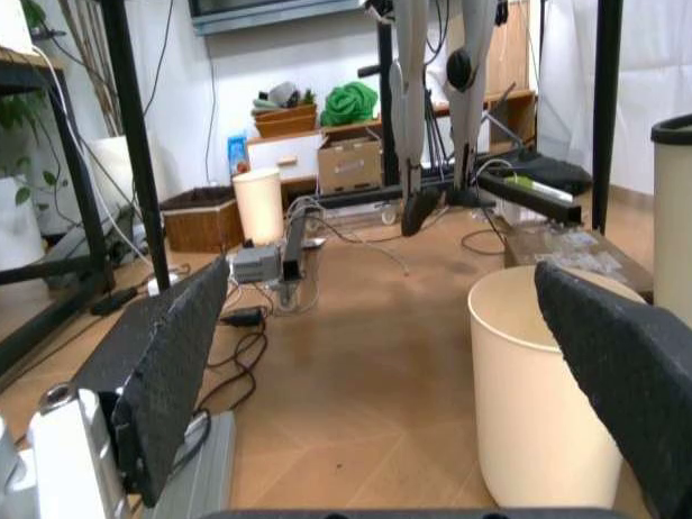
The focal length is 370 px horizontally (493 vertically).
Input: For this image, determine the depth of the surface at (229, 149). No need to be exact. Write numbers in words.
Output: Two hundred thirty-eight centimetres
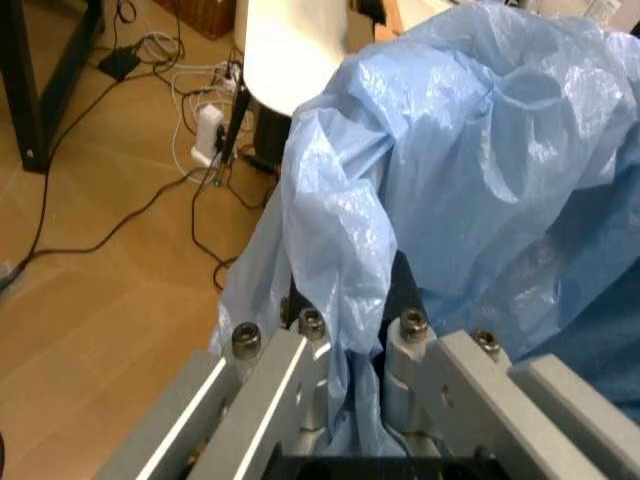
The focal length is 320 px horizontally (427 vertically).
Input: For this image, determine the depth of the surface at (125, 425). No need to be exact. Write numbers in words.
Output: Seventy-five centimetres
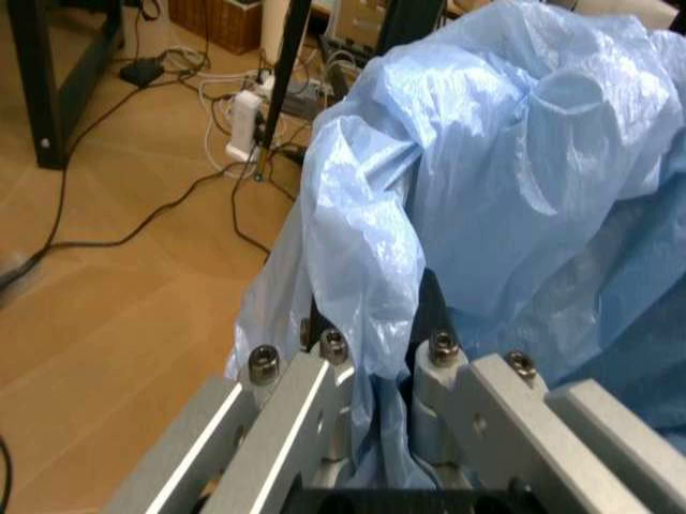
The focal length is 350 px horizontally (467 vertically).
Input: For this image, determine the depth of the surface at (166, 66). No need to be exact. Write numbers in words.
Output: One hundred forty-two centimetres
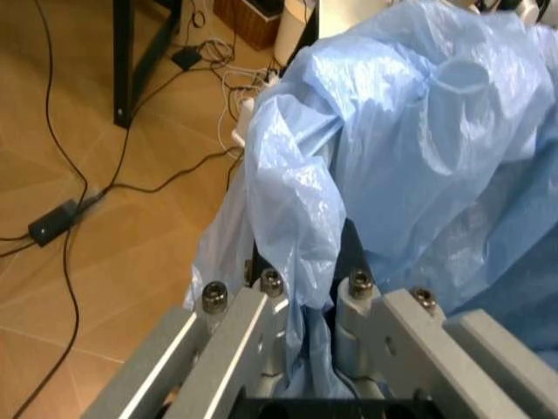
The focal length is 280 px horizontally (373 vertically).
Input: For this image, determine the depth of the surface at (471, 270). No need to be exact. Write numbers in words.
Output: Seventeen centimetres
